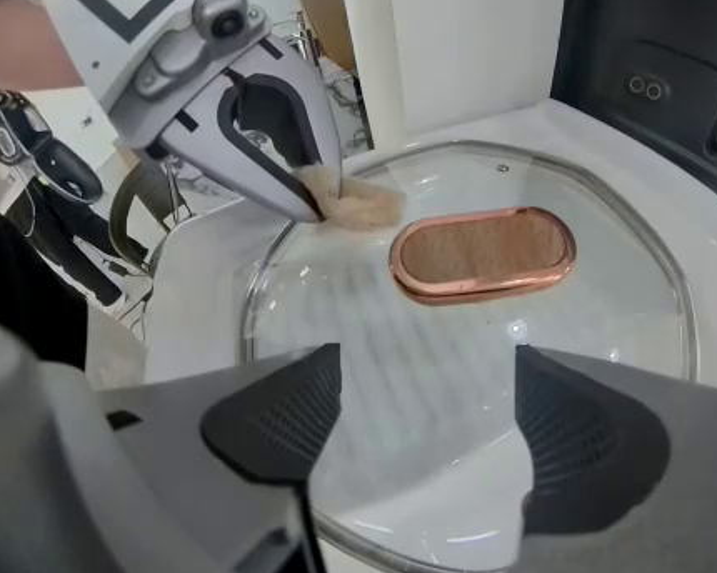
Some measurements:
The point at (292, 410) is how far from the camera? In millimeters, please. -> about 74 millimeters
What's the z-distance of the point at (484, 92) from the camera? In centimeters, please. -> about 21.6 centimeters
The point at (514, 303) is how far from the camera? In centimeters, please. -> about 16.6 centimeters
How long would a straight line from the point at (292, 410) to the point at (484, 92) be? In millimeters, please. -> about 343 millimeters
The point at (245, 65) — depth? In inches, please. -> about 4.3 inches
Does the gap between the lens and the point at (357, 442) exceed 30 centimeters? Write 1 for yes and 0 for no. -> 0
